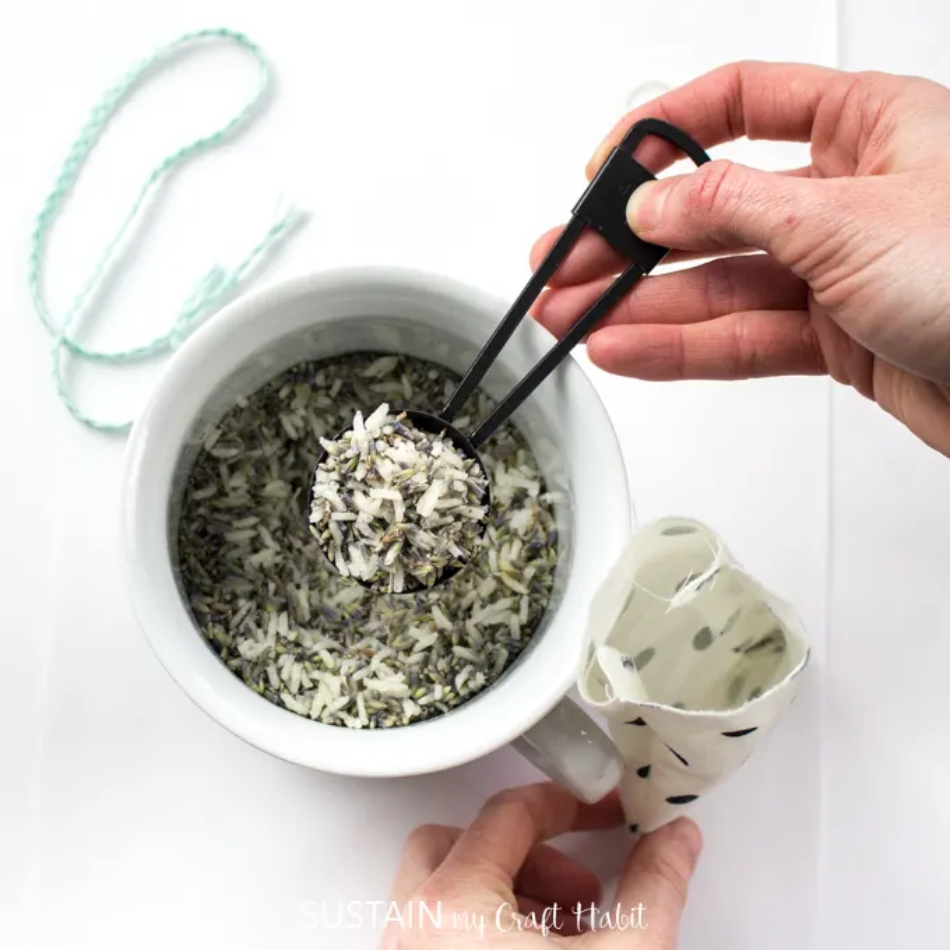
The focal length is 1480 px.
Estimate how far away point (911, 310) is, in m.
0.320
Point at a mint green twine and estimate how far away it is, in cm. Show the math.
Position in the image: (155, 179)
Edge pixels: (74, 417), (222, 28)
Apparent size = √((222 - 74)² + (417 - 28)²) = 416 px
Actual size ≈ 11.2 cm
Depth = focal length · actual size / apparent size = 1480 · 11.2 / 416 = 39.8 cm
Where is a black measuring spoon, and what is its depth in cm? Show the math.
Position in the image: (616, 236)
Edge pixels: (365, 584), (675, 127)
Apparent size = √((675 - 365)² + (584 - 127)²) = 552 px
Actual size ≈ 13.0 cm
Depth = focal length · actual size / apparent size = 1480 · 13.0 / 552 = 34.9 cm
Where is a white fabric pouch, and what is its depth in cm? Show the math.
Position in the image: (685, 667)
Edge pixels: (674, 817), (696, 521)
Apparent size = √((696 - 674)² + (817 - 521)²) = 297 px
Actual size ≈ 7.1 cm
Depth = focal length · actual size / apparent size = 1480 · 7.1 / 297 = 35.4 cm
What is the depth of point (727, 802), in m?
0.404
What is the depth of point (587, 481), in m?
0.342
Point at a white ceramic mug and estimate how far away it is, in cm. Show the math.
Position in the image: (559, 457)
Edge pixels: (220, 315), (609, 788)
Apparent size = √((609 - 220)² + (788 - 315)²) = 612 px
Actual size ≈ 13.9 cm
Depth = focal length · actual size / apparent size = 1480 · 13.9 / 612 = 33.6 cm
